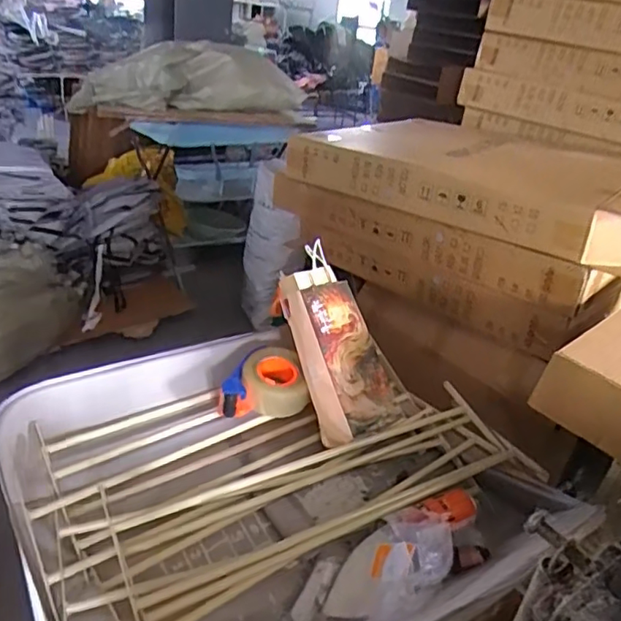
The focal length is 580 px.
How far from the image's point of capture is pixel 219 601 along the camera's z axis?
2.646 ft

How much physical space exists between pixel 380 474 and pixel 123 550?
1.578 ft

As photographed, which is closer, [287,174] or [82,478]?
[82,478]

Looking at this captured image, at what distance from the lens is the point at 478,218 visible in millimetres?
1271

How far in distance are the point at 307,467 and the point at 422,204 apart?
0.680m

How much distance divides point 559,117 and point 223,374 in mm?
1430

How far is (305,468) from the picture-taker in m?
1.006

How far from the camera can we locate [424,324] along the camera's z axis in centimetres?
156.1

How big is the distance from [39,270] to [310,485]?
2.012 metres

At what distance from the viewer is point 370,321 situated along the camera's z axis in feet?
5.629

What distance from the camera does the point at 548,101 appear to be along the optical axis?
189.3 cm

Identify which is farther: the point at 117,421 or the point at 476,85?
the point at 476,85

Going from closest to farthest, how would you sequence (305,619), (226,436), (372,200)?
(305,619), (226,436), (372,200)

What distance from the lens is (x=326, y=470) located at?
1.043 meters

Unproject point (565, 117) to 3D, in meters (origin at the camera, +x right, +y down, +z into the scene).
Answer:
(0.822, -0.624, 1.866)

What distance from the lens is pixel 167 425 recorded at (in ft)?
3.490

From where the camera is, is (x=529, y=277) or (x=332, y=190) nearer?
(x=529, y=277)

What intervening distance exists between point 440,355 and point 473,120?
40.15 inches

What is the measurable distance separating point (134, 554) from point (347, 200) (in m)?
1.014

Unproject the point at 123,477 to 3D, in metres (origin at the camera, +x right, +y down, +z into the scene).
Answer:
(-0.304, 0.272, 0.941)

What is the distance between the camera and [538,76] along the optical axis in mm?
1909

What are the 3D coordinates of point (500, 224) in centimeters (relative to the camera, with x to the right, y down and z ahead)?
(40.9, -18.5, 124.8)

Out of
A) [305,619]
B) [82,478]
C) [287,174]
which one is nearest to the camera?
[305,619]
